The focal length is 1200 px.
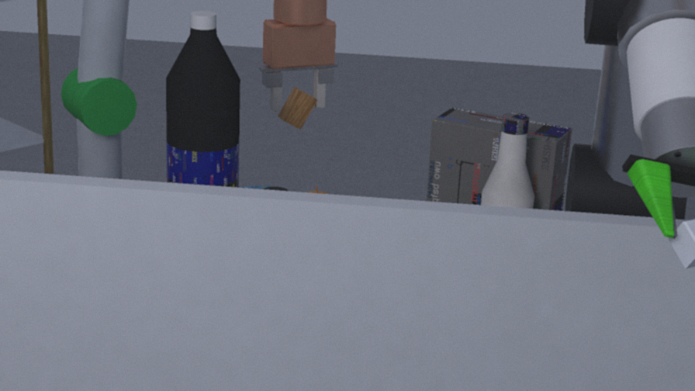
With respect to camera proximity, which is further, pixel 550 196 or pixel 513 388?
pixel 550 196

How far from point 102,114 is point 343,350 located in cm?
66.7

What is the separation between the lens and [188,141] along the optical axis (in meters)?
1.418

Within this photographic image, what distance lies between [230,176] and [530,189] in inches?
14.11

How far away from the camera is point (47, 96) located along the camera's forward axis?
8.346ft

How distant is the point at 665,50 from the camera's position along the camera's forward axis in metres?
0.873

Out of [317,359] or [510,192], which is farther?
[510,192]

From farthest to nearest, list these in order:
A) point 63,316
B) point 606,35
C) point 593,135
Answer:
1. point 593,135
2. point 63,316
3. point 606,35

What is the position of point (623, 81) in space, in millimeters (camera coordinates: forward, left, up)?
(1184, -271, 112)

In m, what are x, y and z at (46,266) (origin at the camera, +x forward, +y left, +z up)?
(0.992, 0.248, -0.058)

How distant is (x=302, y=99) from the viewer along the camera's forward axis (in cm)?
172.2

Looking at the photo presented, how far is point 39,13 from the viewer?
2.480 meters

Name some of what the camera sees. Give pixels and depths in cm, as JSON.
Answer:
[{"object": "block", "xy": [297, 108], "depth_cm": 172.4}]

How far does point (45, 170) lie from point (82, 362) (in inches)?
64.96

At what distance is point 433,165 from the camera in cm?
145.3

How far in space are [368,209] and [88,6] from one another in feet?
2.317

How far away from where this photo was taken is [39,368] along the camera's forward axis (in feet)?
3.366

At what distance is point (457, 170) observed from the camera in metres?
1.441
